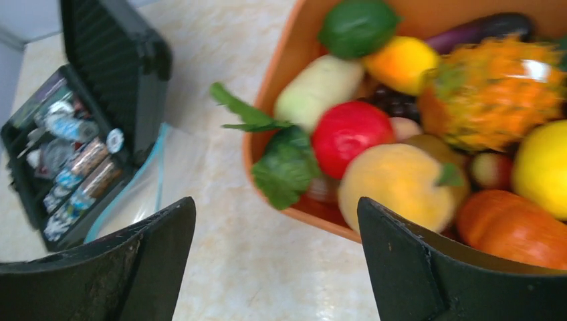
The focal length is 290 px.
What is the position of the pineapple relative to the gripper's fingertip point, as x, y, z in millimeters with camera axes x right, y down, z forward?
=> (168, -73, 77)
Give the coordinates of the green leaf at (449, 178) relative to where the fingertips meet when the gripper is closed, in millimeters, camera axes x right, y down, z forward.
=> (117, -9, 47)
